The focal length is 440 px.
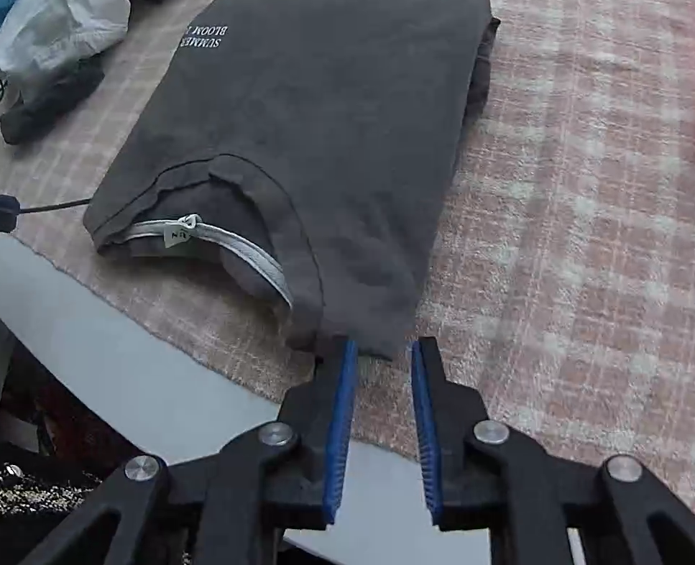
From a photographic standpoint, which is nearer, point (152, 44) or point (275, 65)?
point (275, 65)

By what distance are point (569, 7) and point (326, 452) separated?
329 millimetres

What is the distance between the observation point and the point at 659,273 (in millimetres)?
186

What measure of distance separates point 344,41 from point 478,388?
23.2 centimetres

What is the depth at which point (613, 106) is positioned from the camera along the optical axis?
0.218 meters

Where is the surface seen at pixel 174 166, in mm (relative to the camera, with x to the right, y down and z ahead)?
(-118, -75, 275)

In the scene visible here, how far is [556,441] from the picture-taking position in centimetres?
18.2

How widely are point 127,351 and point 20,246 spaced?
21.6 cm

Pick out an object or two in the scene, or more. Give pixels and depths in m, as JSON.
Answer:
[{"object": "T-shirt", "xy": [308, 113], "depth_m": 0.257}]

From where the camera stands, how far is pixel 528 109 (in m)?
0.235

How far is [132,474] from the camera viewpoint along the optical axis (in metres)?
0.071

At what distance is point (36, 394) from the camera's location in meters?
0.924

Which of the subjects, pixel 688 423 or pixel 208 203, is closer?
pixel 688 423

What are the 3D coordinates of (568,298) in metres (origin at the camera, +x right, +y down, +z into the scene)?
(0.108, 0.010, 0.199)

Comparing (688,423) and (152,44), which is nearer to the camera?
(688,423)

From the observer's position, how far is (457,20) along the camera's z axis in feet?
0.805

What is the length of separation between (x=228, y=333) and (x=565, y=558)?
0.226 metres

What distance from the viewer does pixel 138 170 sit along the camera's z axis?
0.290 m
